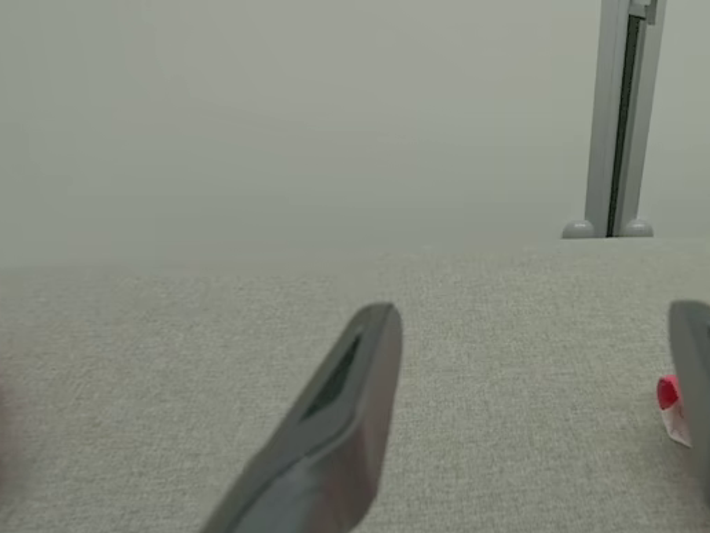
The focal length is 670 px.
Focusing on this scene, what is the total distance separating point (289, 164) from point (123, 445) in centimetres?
50.3

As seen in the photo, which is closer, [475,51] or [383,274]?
[383,274]

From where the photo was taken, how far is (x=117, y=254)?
839 millimetres

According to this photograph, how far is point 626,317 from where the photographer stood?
0.341m

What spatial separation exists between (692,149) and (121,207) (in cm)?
63.3

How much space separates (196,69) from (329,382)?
2.274 feet

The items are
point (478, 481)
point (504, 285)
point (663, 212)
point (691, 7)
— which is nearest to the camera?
point (478, 481)

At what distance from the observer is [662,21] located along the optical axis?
0.655m

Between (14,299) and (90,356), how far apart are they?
0.349ft

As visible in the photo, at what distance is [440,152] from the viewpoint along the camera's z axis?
746mm

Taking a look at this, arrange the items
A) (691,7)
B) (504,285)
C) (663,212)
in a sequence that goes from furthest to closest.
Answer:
(663,212)
(691,7)
(504,285)

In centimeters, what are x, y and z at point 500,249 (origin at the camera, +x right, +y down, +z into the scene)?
(9.7, -1.2, 45.3)

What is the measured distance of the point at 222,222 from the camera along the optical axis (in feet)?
2.662

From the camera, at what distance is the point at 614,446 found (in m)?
0.256

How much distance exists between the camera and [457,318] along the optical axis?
14.17 inches

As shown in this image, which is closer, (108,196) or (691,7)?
(691,7)

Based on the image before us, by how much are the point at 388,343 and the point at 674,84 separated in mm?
706

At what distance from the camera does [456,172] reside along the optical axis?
2.477 feet

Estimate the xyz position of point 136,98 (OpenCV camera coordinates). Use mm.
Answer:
(-208, -168, 755)

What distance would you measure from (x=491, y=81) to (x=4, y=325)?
486 mm

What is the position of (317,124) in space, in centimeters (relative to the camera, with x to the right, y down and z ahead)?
(-3.6, -15.0, 74.7)

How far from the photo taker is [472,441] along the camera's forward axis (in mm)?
273

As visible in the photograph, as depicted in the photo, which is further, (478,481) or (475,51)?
(475,51)
